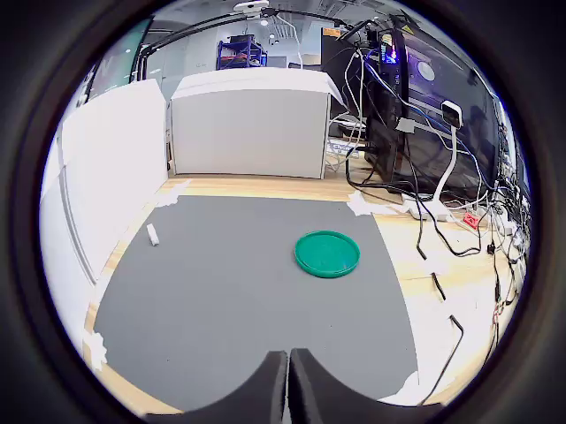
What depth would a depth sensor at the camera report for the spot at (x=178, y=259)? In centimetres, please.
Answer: About 30.2cm
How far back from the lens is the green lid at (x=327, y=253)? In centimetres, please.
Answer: About 32.1cm
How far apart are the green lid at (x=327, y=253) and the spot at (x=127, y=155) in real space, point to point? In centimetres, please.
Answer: About 36.0cm
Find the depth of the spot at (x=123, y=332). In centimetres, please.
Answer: About 18.1cm
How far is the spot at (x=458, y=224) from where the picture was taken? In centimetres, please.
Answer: About 39.2cm
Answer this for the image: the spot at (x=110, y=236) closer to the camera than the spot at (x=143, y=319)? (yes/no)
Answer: No
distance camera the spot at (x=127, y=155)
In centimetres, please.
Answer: About 32.2cm
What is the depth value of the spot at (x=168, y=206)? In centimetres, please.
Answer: About 41.3cm
